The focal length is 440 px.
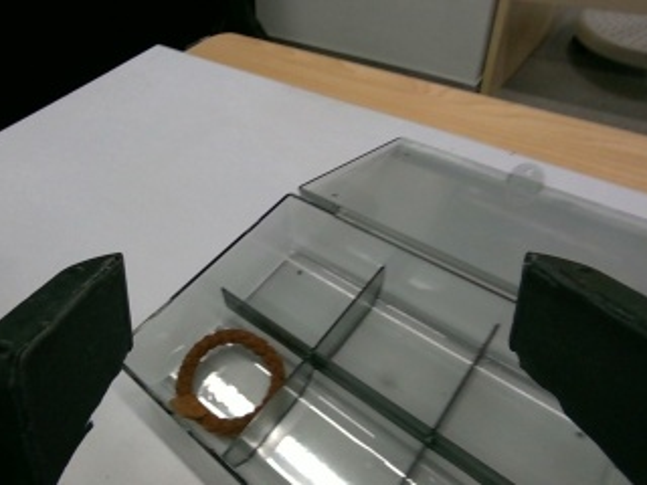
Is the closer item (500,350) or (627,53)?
(500,350)

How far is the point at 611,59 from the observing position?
157.5 cm

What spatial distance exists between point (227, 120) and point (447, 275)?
0.25 metres

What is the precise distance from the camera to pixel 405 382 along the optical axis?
0.21 meters

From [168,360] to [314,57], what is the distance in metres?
0.38

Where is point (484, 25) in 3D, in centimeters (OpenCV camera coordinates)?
(44.3, -60.5, 126.2)

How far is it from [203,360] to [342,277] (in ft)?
0.29

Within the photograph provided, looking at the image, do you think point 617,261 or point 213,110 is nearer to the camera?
point 617,261

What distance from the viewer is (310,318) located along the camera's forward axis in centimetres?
23.6

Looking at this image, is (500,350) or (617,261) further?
(617,261)

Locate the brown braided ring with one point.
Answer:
(223, 382)

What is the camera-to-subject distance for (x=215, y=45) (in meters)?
0.52

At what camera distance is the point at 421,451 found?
0.18m

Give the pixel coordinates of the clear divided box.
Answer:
(421,334)

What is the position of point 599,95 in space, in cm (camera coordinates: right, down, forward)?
(84.8, -45.4, 143.7)

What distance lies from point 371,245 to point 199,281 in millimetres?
87

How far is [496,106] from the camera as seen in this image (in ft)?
1.30

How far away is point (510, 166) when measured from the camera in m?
0.31

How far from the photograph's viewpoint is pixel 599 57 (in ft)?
5.23
